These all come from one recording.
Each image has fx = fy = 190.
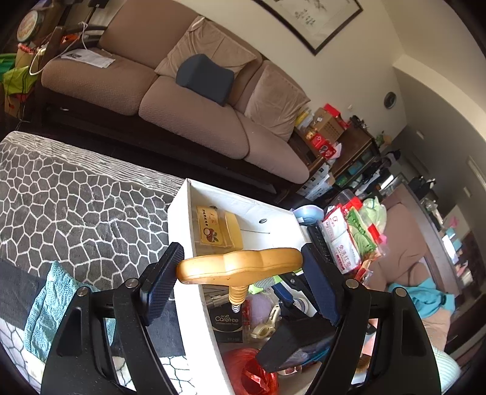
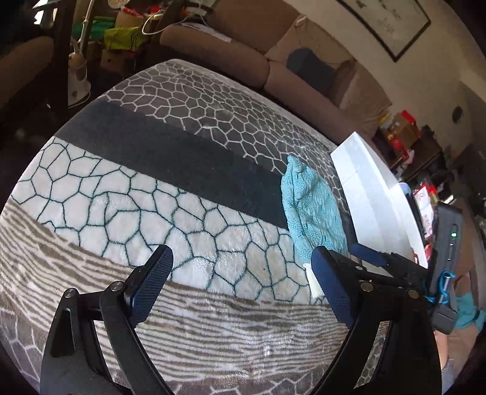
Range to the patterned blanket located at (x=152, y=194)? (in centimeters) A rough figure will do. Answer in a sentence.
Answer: The patterned blanket located at (x=152, y=194) sits about 17 centimetres away.
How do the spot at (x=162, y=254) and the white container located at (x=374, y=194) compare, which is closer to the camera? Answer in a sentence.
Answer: It looks like the spot at (x=162, y=254) is nearer.
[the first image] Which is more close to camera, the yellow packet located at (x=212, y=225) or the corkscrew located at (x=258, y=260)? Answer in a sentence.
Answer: Pretty sure it's the corkscrew.
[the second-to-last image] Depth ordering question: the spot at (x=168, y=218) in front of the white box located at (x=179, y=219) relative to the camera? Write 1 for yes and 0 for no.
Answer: 0
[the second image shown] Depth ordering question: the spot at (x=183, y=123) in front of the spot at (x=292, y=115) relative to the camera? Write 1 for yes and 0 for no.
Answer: 1
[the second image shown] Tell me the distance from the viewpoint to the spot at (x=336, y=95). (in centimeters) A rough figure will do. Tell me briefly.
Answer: Depth: 127 centimetres.
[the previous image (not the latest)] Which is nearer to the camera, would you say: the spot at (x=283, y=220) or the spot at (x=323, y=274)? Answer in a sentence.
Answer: I'd say the spot at (x=323, y=274).
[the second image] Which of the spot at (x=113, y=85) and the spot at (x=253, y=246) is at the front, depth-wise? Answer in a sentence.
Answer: The spot at (x=253, y=246) sits closer.
